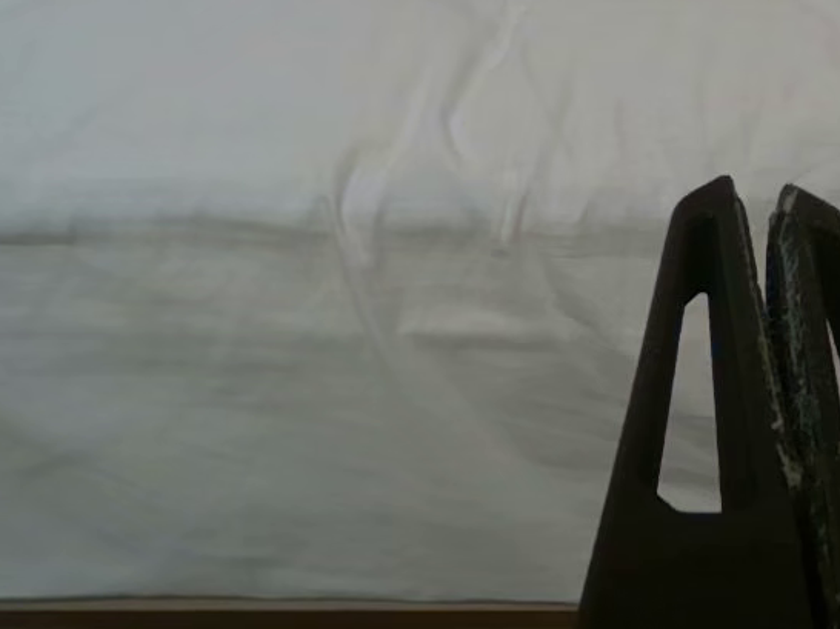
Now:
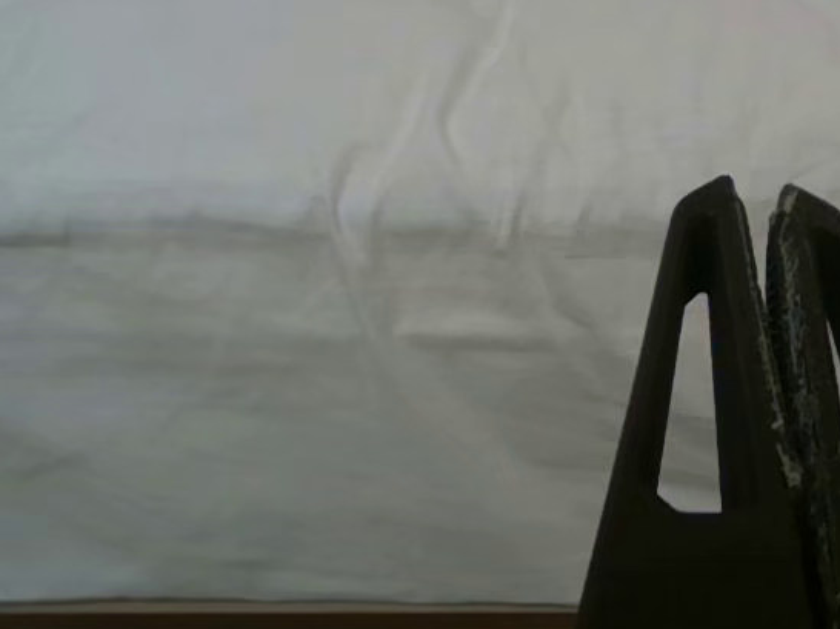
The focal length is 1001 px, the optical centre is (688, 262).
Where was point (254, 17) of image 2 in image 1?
[259, 17]
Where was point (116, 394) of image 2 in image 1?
[120, 392]
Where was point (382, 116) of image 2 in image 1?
[386, 115]
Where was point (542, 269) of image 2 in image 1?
[545, 269]
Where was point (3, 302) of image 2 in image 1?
[8, 300]
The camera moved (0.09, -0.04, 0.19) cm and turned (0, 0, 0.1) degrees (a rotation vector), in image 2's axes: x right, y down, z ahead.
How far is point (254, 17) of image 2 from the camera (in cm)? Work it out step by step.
Match in image 1: (259, 17)
Lens distortion: small
With the camera's turn undone = (259, 17) rotated by (0, 0, -0.1) degrees = (259, 18)
Parallax in x = 259 - 254 = 5 px, too small to triangulate
Estimated depth ≈ 45.7 cm
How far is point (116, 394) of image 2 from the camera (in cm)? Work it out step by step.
Match in image 1: (120, 392)
Lens distortion: small
With the camera's turn undone = (120, 392) rotated by (0, 0, -0.1) degrees = (120, 393)
Parallax in x = 120 - 116 = 4 px, too small to triangulate
Estimated depth ≈ 43.9 cm
